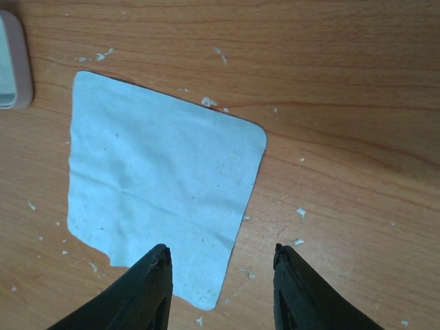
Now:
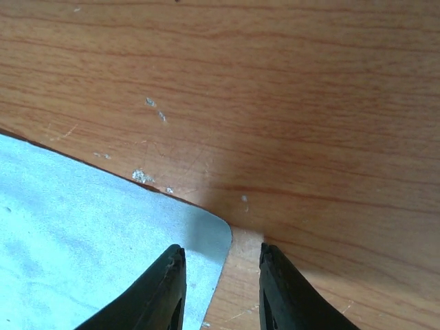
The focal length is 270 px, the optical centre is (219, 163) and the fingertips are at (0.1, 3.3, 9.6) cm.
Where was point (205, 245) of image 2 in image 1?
[248, 148]
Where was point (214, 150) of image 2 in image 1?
[255, 78]
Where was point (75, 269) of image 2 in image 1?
[155, 178]
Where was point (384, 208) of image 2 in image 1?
[370, 108]
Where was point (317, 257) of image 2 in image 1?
[326, 151]
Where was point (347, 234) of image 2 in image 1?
[346, 130]
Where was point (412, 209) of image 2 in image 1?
[389, 106]
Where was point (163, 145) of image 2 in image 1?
[223, 78]
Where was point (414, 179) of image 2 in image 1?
[387, 84]
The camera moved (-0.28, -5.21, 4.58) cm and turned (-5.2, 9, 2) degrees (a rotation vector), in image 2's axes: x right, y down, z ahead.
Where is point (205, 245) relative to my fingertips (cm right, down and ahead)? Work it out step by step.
In image 1: (248, 148)
Lens distortion: small
Corrected for the turn = (248, 148) rotated by (5.2, -9, -2) degrees = (205, 123)
Disparity in y = 123 - 245 = -122 px
Pixels from centre = 123 - 163 = -40 px
Depth = (focal length · move down - pixels from centre · move ahead) / disparity = (270 · (-5.21) - (-40) · 4.58) / (-122) = (-1406.7 - (-183.2)) / (-122) = -1223.5 / (-122) = 10.0 cm
Right of the camera = (x - centre x) · depth / focal length = (205 - 219) · 10.0 / 270 = -0.5 cm
Down from the camera = (y - centre y) · depth / focal length = (245 - 163) · 10.0 / 270 = 3.0 cm
Offset = (right, down, depth) - fingertips = (-0.5, 3.0, 10.0) - (0.1, 3.3, 9.6) = (-0.6, -0.3, 0.4) cm
Is that point where the fingertips would close? maybe
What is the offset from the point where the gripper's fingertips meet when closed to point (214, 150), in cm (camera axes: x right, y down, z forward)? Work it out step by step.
In image 1: (255, 78)
Lens distortion: small
Corrected for the turn = (255, 78) rotated by (5.2, -9, -2) degrees = (209, 50)
Disparity in y = 50 - 150 = -100 px
Pixels from centre = 50 - 163 = -113 px
Depth = (focal length · move down - pixels from centre · move ahead) / disparity = (270 · (-5.21) - (-113) · 4.58) / (-100) = (-1406.7 - (-517.54)) / (-100) = -889.16 / (-100) = 8.9 cm
Right of the camera = (x - centre x) · depth / focal length = (214 - 219) · 8.9 / 270 = -0.2 cm
Down from the camera = (y - centre y) · depth / focal length = (150 - 163) · 8.9 / 270 = -0.4 cm
Offset = (right, down, depth) - fingertips = (-0.2, -0.4, 8.9) - (0.1, 3.3, 9.6) = (-0.3, -3.7, -0.7) cm
Is that point where the fingertips would close? no
